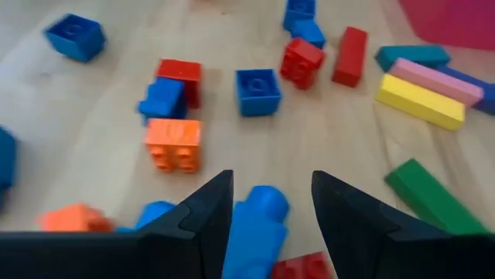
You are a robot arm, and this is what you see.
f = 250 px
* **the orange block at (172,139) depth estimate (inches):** 6.0
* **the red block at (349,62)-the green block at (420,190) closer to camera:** green block
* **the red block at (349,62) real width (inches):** 1.0
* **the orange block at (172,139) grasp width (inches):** 1.2
